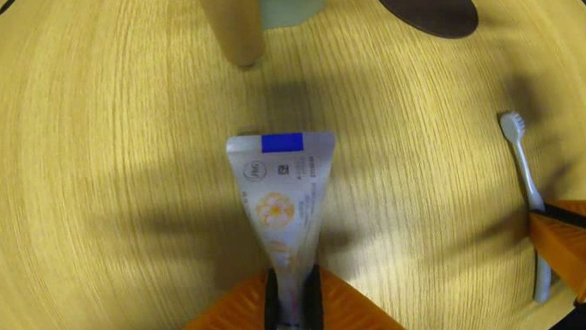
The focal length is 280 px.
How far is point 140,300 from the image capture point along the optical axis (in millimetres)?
145

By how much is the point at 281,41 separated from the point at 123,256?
0.191m

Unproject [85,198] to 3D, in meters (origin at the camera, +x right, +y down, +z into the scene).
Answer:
(-0.143, 0.027, 0.149)

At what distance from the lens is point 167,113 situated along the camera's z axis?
0.511 feet

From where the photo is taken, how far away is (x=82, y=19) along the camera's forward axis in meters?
0.158

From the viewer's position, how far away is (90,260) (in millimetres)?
146

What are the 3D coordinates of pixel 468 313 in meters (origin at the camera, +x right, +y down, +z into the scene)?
(0.139, 0.134, 0.154)

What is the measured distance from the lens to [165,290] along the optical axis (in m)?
0.147

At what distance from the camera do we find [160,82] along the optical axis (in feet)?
0.515

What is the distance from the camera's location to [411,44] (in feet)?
0.541

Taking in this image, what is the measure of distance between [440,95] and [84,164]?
0.825ft

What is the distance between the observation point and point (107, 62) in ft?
0.513

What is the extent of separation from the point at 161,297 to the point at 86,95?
0.171 metres

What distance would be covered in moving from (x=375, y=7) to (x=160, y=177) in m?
0.200

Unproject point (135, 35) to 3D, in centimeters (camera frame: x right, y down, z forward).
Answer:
(-11.7, -10.9, 15.9)

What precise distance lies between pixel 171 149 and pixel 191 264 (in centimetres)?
8.0

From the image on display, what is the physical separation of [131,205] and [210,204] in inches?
2.11

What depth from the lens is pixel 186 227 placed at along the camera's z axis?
0.151m
